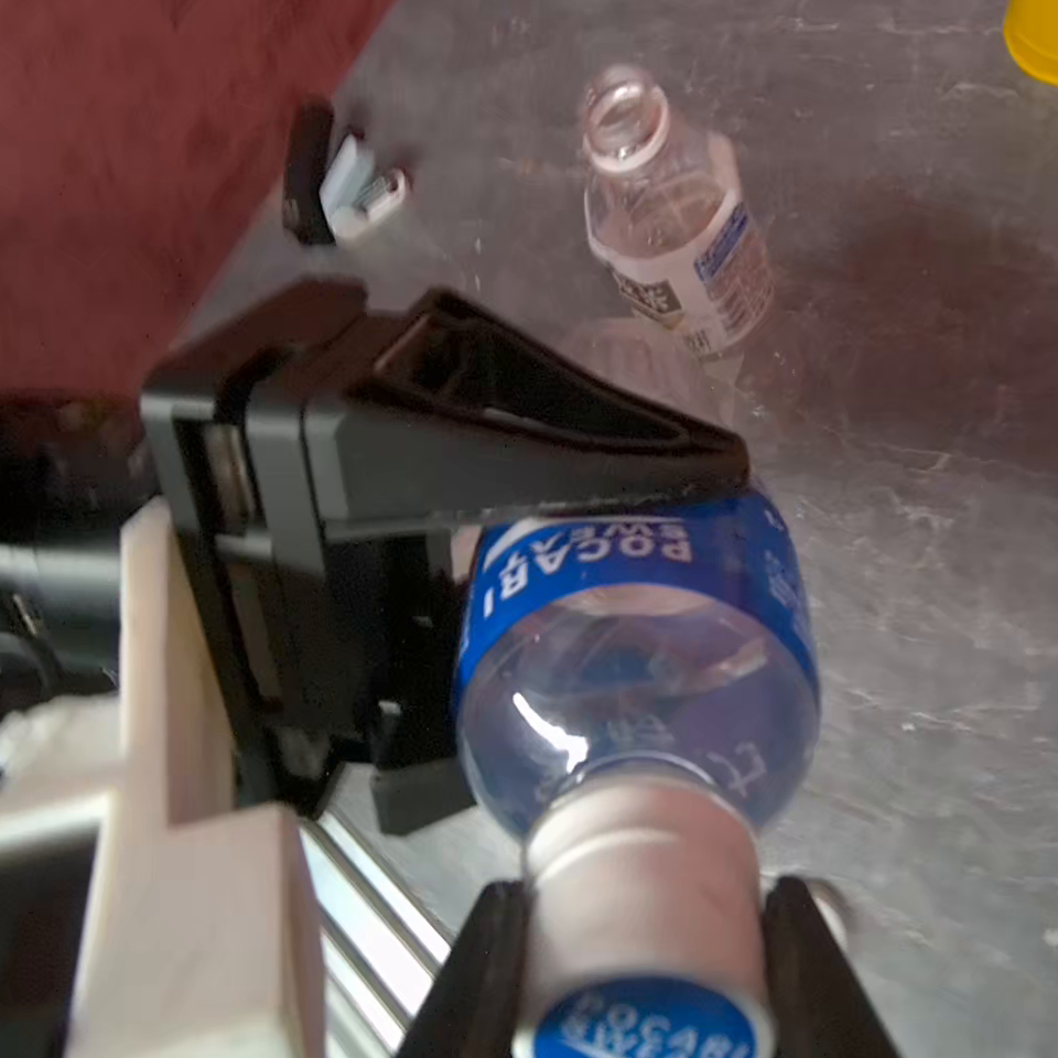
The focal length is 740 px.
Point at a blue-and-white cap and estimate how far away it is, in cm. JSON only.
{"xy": [641, 1003], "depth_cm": 7.7}
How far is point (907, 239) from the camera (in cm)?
42.3
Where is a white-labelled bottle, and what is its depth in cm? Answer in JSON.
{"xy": [677, 225], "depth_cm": 26.8}
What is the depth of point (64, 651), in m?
0.150
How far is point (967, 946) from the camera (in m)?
0.326
